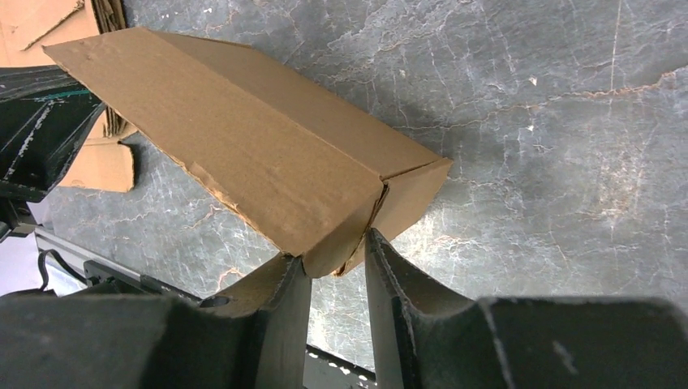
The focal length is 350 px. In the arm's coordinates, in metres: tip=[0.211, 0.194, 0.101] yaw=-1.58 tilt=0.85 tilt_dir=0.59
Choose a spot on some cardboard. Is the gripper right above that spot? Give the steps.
Cardboard: pixel (321, 176)
Where the gripper would land: (418, 195)
Offset right in the image ~ -0.001 m
Offset up in the image ~ 0.027 m
Image right, in the arm's axes = (cos(yaw), sin(yaw)) = (cos(-1.58), sin(-1.58)) = (-0.009, -1.000)
Image up, in the arm's axes = (-sin(yaw), cos(yaw)) = (1.000, -0.009)
Move = offset right * image right + offset up * image up = -0.001 * (-0.009, -1.000) + 0.027 * (1.000, -0.009) = (0.027, 0.001) m
Goal = tip + move = (0.211, 0.194) + (0.027, 0.001) = (0.238, 0.195) m
Distance to move = sqrt(0.027**2 + 0.001**2) = 0.027 m
Lined up (within 0.02 m)? 0.027 >= 0.02, so no
